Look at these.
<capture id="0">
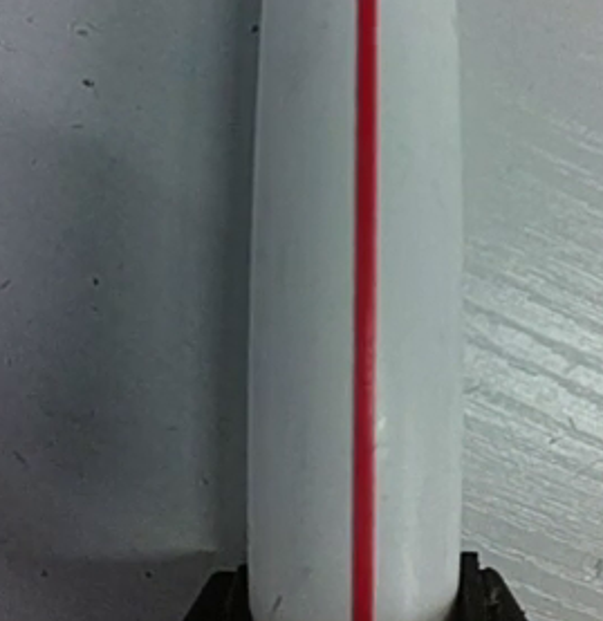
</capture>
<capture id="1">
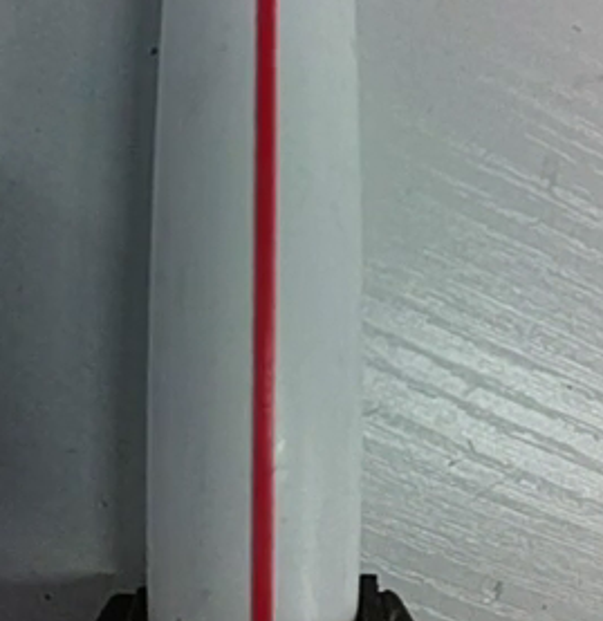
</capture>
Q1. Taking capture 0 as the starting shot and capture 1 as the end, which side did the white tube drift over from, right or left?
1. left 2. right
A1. 2

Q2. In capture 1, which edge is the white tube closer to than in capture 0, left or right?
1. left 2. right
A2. 1

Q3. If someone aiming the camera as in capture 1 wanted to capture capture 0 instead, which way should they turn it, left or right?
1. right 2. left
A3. 2

